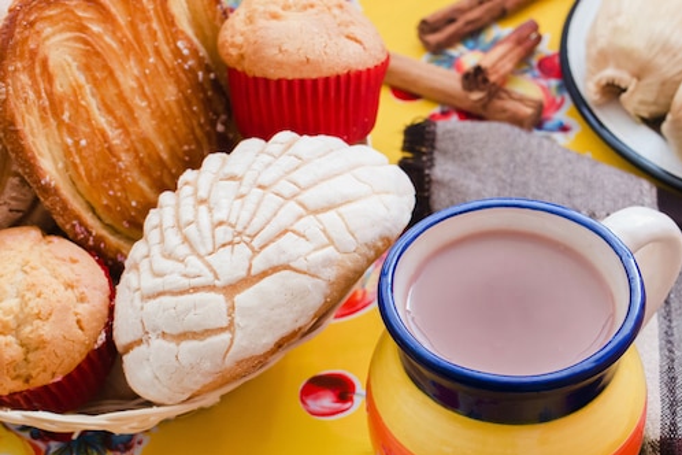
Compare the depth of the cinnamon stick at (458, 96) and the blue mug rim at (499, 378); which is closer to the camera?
The blue mug rim.
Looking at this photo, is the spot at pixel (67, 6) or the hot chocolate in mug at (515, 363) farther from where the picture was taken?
The spot at pixel (67, 6).
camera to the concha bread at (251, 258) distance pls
43.9 centimetres.
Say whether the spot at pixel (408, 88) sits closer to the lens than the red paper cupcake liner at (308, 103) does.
No.
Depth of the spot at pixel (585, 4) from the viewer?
67.8 centimetres.
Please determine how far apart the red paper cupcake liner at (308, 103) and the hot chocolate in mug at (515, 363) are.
16.8 centimetres.
